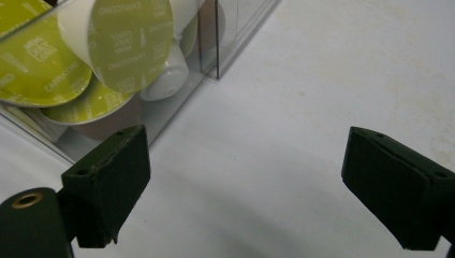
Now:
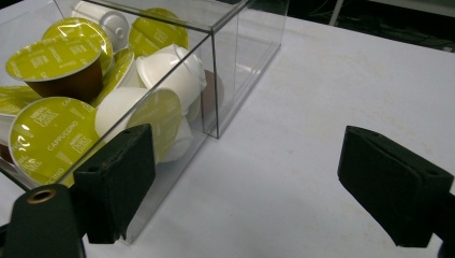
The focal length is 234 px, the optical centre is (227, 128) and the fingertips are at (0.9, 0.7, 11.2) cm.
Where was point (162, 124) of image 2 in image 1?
[148, 31]
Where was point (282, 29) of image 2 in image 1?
out of view
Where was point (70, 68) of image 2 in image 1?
out of view
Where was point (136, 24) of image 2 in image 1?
out of view
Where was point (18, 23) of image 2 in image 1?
out of view
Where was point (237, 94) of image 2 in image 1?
[240, 34]
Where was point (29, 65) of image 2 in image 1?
out of view
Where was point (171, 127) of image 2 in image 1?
[159, 42]
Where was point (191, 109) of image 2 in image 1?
[186, 34]
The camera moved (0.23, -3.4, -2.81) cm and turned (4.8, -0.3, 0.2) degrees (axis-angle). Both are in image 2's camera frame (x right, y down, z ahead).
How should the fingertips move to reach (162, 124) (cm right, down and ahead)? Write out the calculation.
Same point in image 1: (148, 31)
Lens distortion: small
Without the rotation = (148, 31) rotated by (-4.8, 0.3, -0.2) degrees = (151, 54)
Shift in y = 54 - 124 = -70 px
Pixels from centre = 54 - 128 = -74 px
Depth = (focal length * move down - pixels from centre * move ahead) / shift = (234 * (-3.4) - (-74) * (-2.81)) / (-70) = (-795.6 - 207.94) / (-70) = -1003.54 / (-70) = 14.3 cm
Right of the camera = (x - centre x) * depth / focal length = (162 - 227) * 14.3 / 234 = -4.0 cm
Down from the camera = (y - centre y) * depth / focal length = (124 - 128) * 14.3 / 234 = -0.2 cm
Offset = (right, down, depth) - fingertips = (-4.0, -0.2, 14.3) - (0.9, 0.7, 11.2) = (-4.9, -0.9, 3.1) cm
If I closed now, would that point be between the fingertips? no
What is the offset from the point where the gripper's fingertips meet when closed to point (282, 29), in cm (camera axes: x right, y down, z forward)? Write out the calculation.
Same point in image 1: out of view, so can't triangulate
Depth: about 31.5 cm
Right of the camera = (x - centre x) * depth / focal length = (282 - 227) * 31.5 / 234 = 7.4 cm
Down from the camera = (y - centre y) * depth / focal length = (29 - 128) * 31.5 / 234 = -13.3 cm
Offset = (right, down, depth) - fingertips = (7.4, -13.3, 31.5) - (0.9, 0.7, 11.2) = (6.5, -14.0, 20.3) cm
If I closed now, would that point be between the fingertips? no
